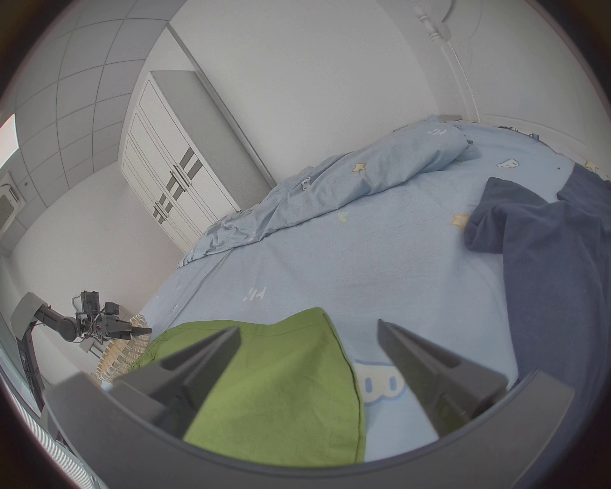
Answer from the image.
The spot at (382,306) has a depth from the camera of 14.8 cm.
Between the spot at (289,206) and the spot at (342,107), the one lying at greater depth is the spot at (342,107).
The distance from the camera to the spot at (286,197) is 49.6 cm.
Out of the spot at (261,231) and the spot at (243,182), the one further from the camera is the spot at (243,182).
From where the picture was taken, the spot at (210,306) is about 32.8 cm away.
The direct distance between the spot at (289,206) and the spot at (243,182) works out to 105.3 cm.
